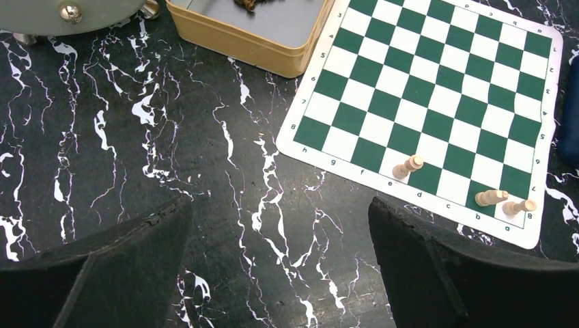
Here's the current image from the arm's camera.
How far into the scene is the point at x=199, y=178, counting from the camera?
around 0.343 meters
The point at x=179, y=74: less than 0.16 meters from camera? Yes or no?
no
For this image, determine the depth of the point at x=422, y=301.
around 0.092 meters
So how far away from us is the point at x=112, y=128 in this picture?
around 0.353 meters
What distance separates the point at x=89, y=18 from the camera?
around 0.344 meters
